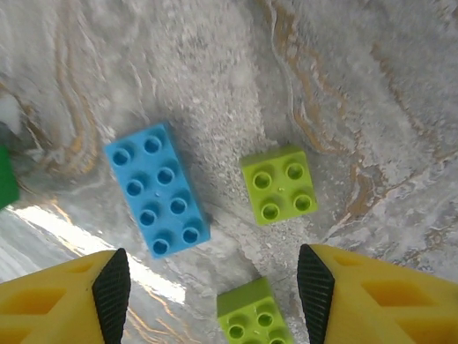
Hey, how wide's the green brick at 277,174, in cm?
3.1 cm

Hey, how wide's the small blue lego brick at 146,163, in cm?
3.2 cm

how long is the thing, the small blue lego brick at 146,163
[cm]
6.3 cm

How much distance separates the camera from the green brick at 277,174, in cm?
16.8 cm

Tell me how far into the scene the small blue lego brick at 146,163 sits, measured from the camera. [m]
0.167 m

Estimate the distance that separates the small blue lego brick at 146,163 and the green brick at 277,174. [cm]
6.4 cm

